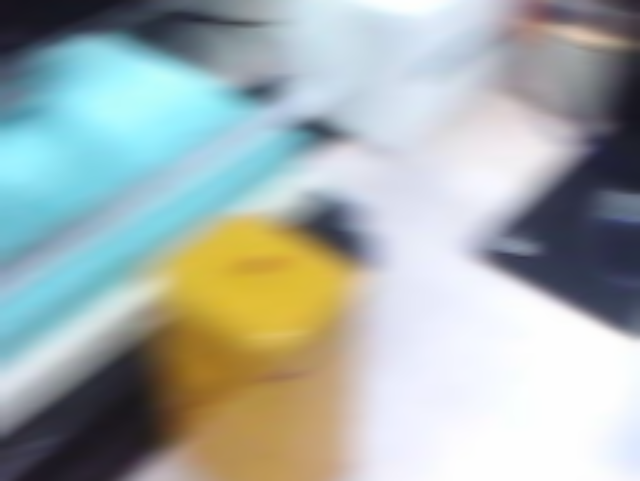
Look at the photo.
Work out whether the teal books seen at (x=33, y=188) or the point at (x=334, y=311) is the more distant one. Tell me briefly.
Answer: It would be the teal books seen at (x=33, y=188).
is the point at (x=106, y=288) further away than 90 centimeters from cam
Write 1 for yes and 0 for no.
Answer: 0
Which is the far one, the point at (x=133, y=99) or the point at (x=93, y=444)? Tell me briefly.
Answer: The point at (x=133, y=99) is the farther one.
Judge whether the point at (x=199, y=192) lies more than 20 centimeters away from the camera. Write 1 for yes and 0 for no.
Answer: 1
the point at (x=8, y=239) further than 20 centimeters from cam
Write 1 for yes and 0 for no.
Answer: 1
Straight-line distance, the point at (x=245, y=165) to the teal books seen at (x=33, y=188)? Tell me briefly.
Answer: I get 11.2 centimeters.
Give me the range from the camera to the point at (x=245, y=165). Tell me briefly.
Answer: 50.2 centimeters, roughly.
